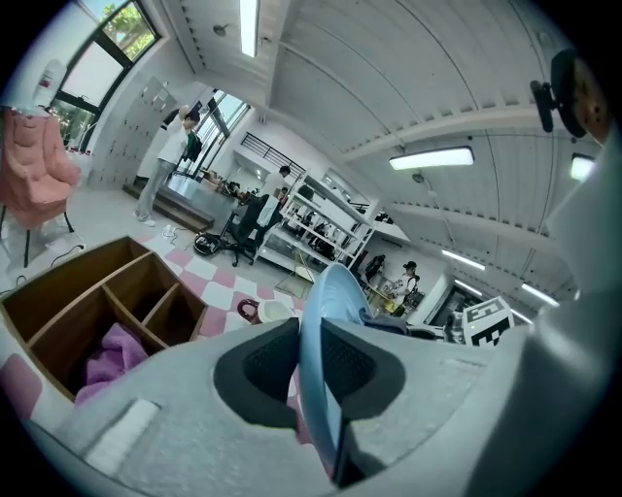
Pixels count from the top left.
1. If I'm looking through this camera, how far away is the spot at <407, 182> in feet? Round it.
8 ft.
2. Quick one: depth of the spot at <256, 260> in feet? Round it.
9 ft.
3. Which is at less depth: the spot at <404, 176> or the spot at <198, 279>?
The spot at <198, 279>.
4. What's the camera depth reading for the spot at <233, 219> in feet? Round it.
7 ft.
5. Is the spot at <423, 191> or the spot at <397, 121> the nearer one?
The spot at <397, 121>.
